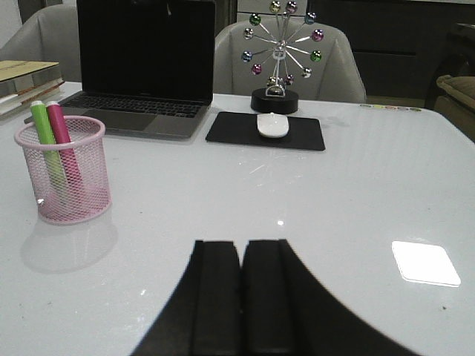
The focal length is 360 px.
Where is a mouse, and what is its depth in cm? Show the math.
Pixel: (272, 124)
Endpoints: (257, 125), (289, 125)
Apparent size = 289 - 257 = 32 px
True size ≈ 5.8 cm
Distance from the camera = focal length × true size / apparent size = 360 × 5.8 / 32 = 65.2 cm
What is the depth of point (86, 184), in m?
0.404
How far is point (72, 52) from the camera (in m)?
1.184
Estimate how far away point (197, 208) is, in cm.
45.2
